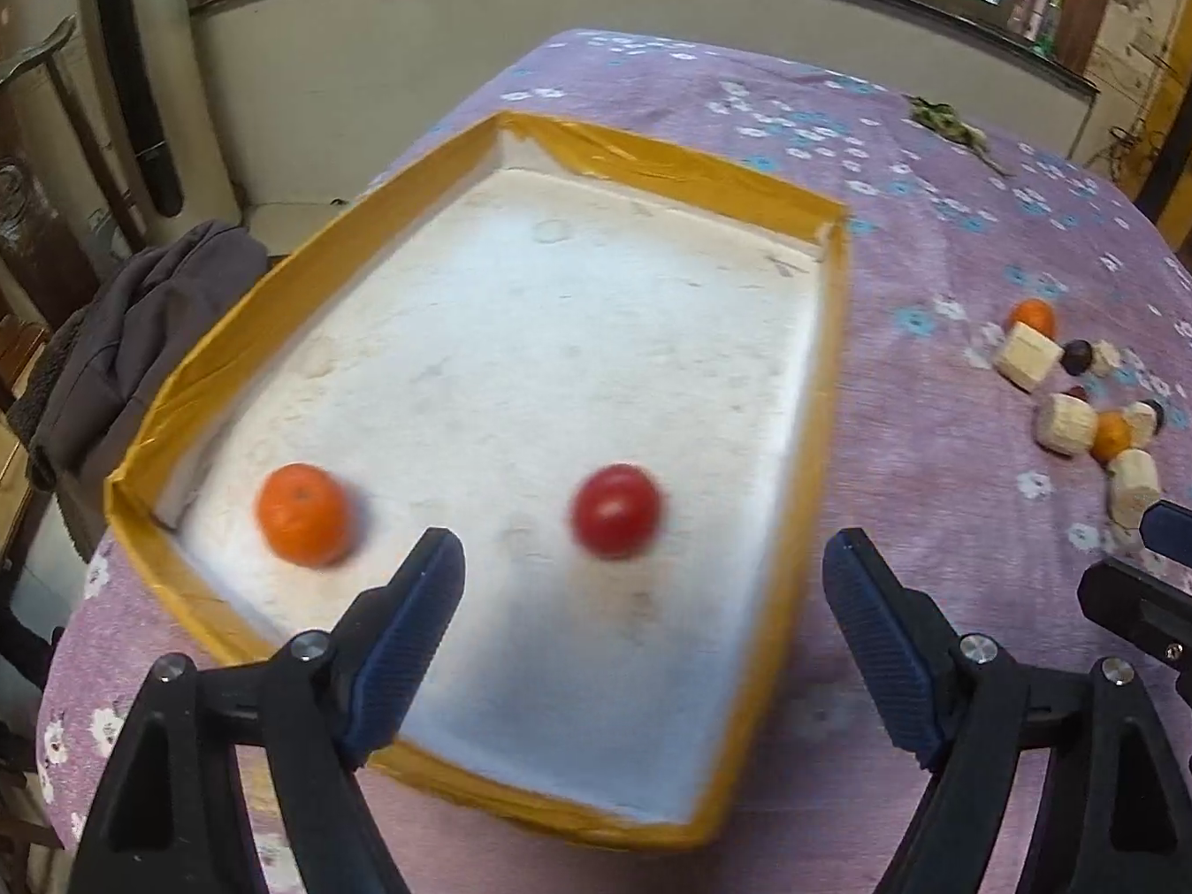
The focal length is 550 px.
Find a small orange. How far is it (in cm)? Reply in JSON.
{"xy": [303, 506], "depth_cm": 14.6}
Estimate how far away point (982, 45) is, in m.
0.95
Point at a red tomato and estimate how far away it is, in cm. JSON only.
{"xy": [617, 502], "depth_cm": 16.7}
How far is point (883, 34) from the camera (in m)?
1.01
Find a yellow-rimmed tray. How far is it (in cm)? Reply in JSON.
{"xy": [549, 302], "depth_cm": 25.8}
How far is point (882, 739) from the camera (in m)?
0.14
